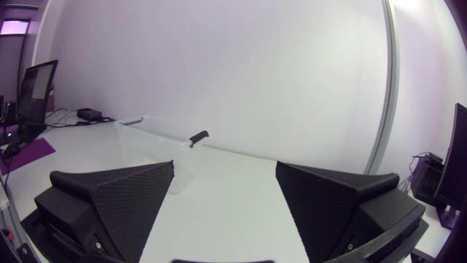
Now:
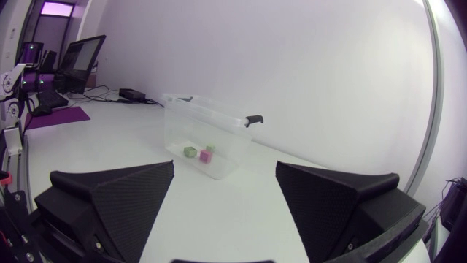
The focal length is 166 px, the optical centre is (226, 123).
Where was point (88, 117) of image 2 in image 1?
[53, 150]
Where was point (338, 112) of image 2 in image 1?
[286, 111]
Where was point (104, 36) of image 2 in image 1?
[57, 61]
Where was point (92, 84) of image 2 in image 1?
[51, 107]
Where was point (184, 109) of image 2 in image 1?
[134, 137]
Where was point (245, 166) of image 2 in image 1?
[200, 176]
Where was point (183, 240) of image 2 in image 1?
[157, 253]
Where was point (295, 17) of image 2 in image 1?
[238, 21]
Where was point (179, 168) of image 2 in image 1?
hidden
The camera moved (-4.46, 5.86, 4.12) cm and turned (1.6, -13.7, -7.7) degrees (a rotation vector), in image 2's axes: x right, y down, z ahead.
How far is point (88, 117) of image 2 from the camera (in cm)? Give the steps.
Match in image 1: (53, 150)
Lens distortion: too large to triangulate
Depth by eye ≈ 55.4 cm
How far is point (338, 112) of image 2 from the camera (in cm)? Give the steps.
Match in image 1: (286, 111)
Lens distortion: too large to triangulate
Depth by eye ≈ 62.9 cm
